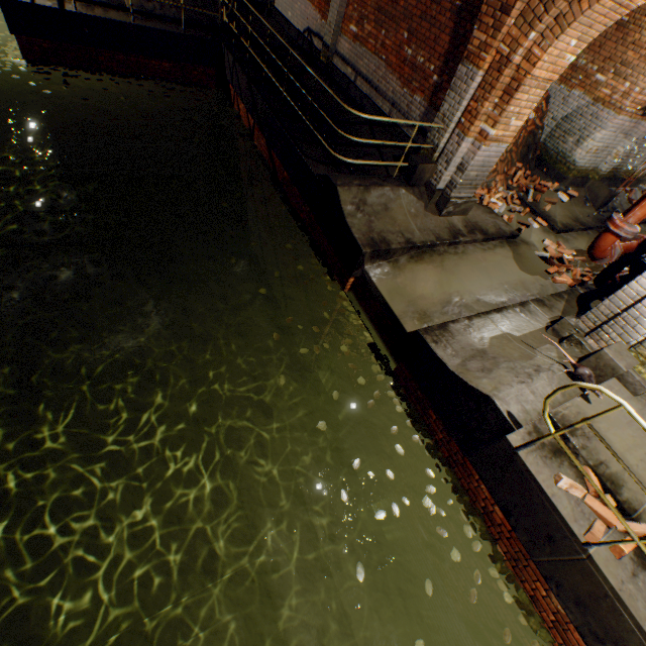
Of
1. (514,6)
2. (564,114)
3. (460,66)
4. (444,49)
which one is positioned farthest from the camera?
(564,114)

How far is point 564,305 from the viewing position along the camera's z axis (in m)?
6.05

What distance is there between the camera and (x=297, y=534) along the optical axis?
6934 millimetres

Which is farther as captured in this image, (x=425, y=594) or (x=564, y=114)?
(x=564, y=114)

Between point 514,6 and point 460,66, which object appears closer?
point 514,6

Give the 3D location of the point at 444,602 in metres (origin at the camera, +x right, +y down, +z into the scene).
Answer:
(2.03, 4.67, 5.40)

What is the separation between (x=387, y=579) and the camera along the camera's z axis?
6.45 meters

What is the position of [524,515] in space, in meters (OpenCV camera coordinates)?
(2.31, 2.21, 3.71)

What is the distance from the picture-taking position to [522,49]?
15.7 ft

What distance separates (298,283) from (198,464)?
4898mm

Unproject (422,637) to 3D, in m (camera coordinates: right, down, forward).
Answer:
(1.81, 5.72, 5.87)

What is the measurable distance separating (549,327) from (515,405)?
219 cm

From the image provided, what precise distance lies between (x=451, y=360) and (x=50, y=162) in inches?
566

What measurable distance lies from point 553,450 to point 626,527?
103 cm

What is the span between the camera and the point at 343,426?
293 inches

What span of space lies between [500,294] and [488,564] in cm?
425

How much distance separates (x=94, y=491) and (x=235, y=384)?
11.9 ft

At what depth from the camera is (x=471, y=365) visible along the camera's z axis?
4328 millimetres

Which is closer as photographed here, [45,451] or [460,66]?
[460,66]

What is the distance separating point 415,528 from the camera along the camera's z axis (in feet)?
18.8

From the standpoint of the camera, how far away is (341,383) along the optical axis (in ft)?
24.8

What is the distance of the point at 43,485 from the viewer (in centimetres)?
659

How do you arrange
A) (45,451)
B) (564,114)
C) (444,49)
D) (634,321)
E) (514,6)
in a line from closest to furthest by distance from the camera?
(634,321), (514,6), (444,49), (45,451), (564,114)
